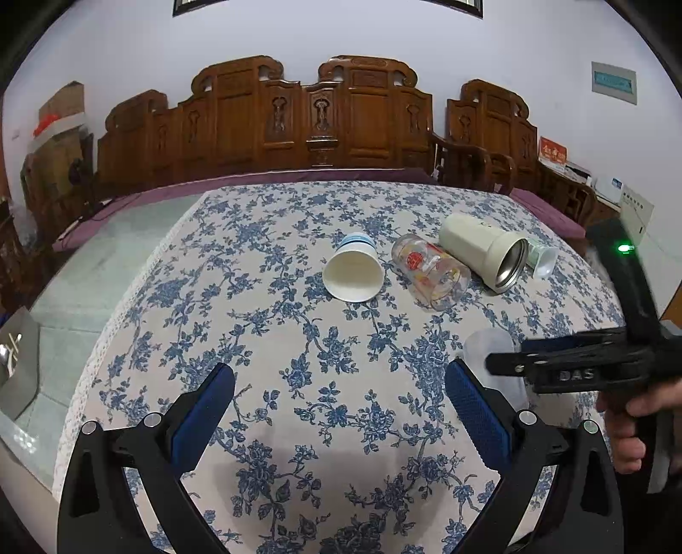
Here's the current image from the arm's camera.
How far back from the lens is pixel [294, 244]? No need to be exact. Answer in a sentence.
Answer: Its depth is about 43cm.
Length of the straight line joining pixel [234, 284] and pixel [444, 287]? No need to be exact. Tell me briefly.
Answer: roughly 29cm
How far into the scene is pixel [414, 141], counting from the camera? No need to be exact. Tell me briefly.
Answer: 121cm from the camera.
